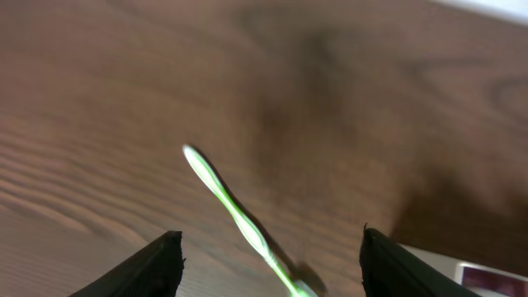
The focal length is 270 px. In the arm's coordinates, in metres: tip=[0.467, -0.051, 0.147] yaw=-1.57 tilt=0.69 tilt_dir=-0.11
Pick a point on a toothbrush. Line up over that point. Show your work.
Toothbrush: at (202, 168)
Where the gripper would land: (247, 222)
Offset right in the image ~ -0.044 m
Offset up in the image ~ 0.049 m
Image right, in the arm's axes = (cos(yaw), sin(yaw)) = (cos(-1.57), sin(-1.57)) = (0.001, -1.000)
Image up, in the arm's axes = (-sin(yaw), cos(yaw)) = (1.000, 0.001)
Move = offset right * image right + offset up * image up = -0.044 * (0.001, -1.000) + 0.049 * (1.000, 0.001) = (0.049, 0.044) m
New position = tip + move = (0.467, -0.051) + (0.049, 0.044) = (0.516, -0.007) m
Length of the move = sqrt(0.049**2 + 0.044**2) = 0.066 m
Lined up before the move (within 0.02 m)? 0.066 >= 0.02, so no
